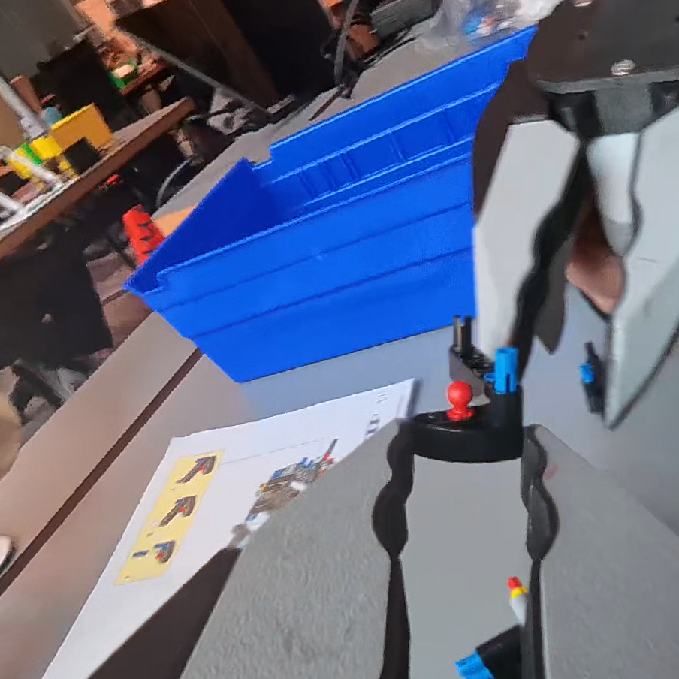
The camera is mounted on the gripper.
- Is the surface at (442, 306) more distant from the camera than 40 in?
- Nope
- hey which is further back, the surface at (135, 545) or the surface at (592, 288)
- The surface at (135, 545)
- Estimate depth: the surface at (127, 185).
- 84.8 in
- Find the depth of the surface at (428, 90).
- 20.9 in
